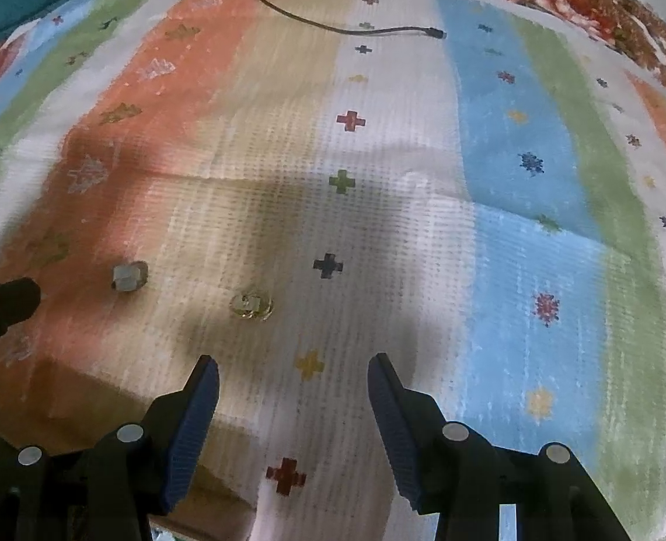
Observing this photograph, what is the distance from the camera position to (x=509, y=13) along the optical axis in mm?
372

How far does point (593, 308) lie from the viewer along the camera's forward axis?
197 millimetres

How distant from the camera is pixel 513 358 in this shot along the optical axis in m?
0.18

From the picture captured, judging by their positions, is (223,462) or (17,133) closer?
(223,462)

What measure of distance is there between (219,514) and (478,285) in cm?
17.7

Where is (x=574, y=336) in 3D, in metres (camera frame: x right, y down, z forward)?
(0.155, 0.040, 0.189)

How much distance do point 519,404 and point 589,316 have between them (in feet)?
0.28

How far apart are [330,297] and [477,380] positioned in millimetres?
92

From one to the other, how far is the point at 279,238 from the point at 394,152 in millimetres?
99

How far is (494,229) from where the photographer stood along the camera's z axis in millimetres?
209

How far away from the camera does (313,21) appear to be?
304 mm

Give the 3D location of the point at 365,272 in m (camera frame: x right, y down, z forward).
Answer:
(0.018, 0.001, 0.198)

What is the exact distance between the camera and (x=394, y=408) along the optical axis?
0.09 metres

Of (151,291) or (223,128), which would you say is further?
(223,128)

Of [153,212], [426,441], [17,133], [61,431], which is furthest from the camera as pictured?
[17,133]

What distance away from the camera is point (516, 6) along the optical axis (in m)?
0.39

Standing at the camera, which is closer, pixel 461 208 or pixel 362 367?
pixel 362 367

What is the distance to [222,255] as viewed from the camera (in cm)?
19.9

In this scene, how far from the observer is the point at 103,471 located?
55 mm

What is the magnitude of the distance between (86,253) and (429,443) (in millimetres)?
220

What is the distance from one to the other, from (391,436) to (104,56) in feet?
1.39

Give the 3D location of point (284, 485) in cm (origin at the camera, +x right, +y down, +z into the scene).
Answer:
(-2.1, 10.4, 15.0)

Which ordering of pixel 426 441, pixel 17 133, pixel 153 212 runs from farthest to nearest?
1. pixel 17 133
2. pixel 153 212
3. pixel 426 441
